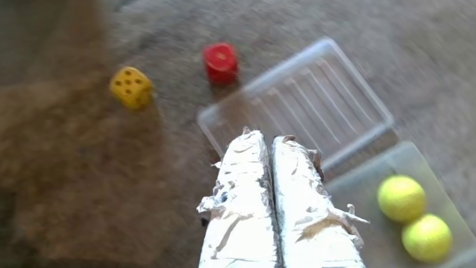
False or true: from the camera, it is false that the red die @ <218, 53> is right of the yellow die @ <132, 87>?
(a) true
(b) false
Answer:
b
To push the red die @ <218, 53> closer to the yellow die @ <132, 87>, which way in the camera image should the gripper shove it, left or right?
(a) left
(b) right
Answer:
a
